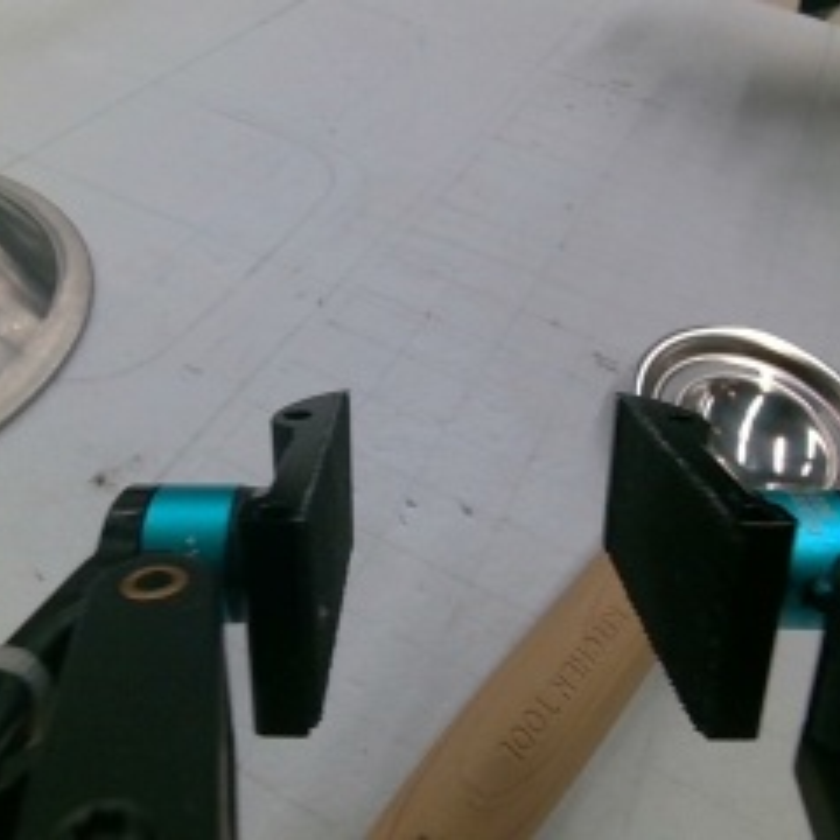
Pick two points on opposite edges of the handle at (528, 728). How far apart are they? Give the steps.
Physical size ~ 2.4 cm
Edge pixels: (479, 691), (582, 769)
Size in pixels = sqrt((582 - 479)**2 + (769 - 691)**2) = 129 px
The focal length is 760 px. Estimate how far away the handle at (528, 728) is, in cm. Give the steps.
Distance from the camera = focal length * physical size / size in pixels = 760 * 2.4 / 129 = 14.1 cm
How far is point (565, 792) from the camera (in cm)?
14.8
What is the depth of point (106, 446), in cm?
18.9
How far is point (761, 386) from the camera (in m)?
0.23
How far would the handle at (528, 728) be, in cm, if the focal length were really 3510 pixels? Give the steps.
Distance from the camera = focal length * physical size / size in pixels = 3510 * 2.4 / 129 = 65.3 cm
